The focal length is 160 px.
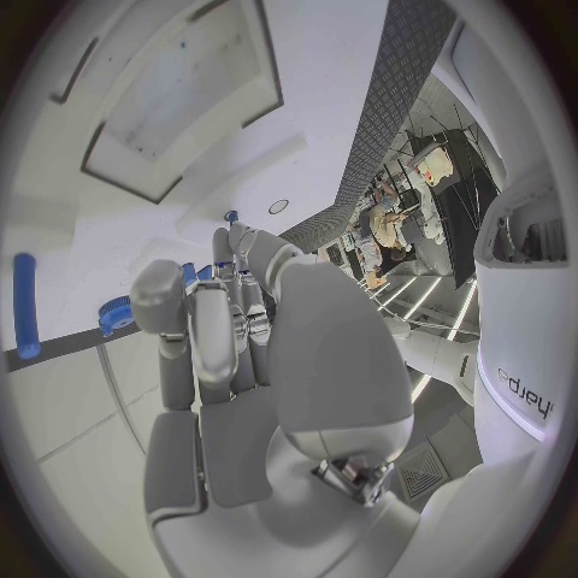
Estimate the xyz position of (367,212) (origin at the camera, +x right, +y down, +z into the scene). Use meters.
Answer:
(1.057, -0.768, 1.789)

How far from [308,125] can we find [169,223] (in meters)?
0.108

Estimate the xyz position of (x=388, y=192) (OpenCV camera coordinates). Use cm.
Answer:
(136.1, -101.0, 170.7)

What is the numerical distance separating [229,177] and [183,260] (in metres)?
0.103

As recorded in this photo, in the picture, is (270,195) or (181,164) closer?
(181,164)

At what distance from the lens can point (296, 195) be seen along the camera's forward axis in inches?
6.28

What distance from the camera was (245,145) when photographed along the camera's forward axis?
74 millimetres

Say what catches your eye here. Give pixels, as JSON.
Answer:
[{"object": "slim blue rod", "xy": [24, 323]}]

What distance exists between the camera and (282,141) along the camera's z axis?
8.6 cm

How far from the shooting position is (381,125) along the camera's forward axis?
0.335 ft

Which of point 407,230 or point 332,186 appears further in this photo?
point 407,230

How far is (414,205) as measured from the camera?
1.629 meters

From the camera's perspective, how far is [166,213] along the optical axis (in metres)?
0.086

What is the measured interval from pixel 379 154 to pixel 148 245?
24.8 centimetres

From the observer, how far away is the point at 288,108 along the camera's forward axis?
6.6 centimetres

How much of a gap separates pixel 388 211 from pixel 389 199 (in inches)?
5.11

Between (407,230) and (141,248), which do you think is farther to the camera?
(407,230)

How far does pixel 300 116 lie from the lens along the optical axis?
0.073m
